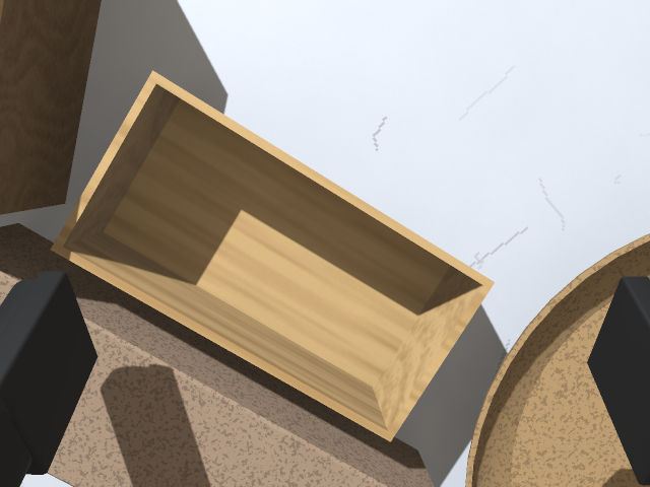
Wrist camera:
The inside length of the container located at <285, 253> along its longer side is 9.8 centimetres.
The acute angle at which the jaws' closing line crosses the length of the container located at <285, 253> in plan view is 31 deg.
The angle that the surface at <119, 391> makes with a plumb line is 90 deg.
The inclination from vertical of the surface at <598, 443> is 90 deg.
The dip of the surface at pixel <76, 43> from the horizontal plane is 90 deg.
